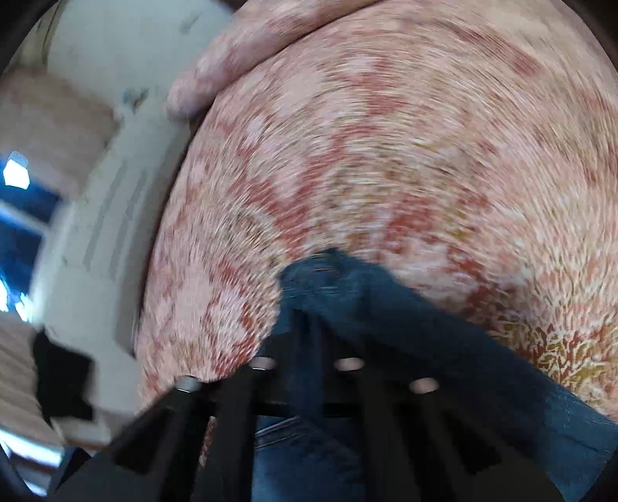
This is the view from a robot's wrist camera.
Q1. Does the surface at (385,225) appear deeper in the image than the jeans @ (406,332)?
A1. Yes

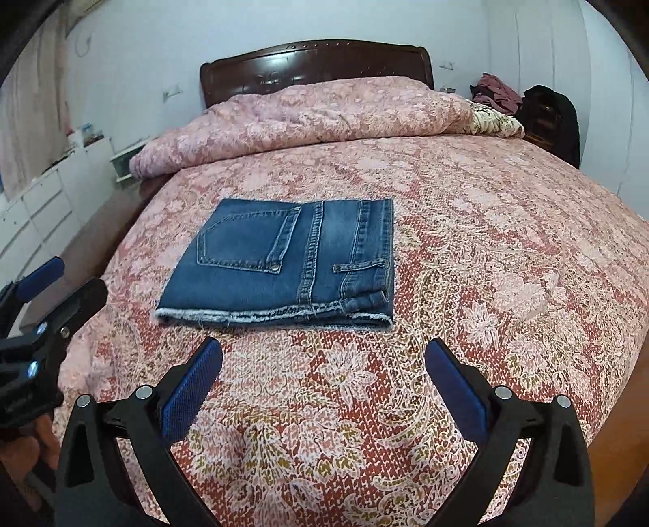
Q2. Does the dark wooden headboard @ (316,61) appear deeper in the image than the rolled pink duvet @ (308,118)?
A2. Yes

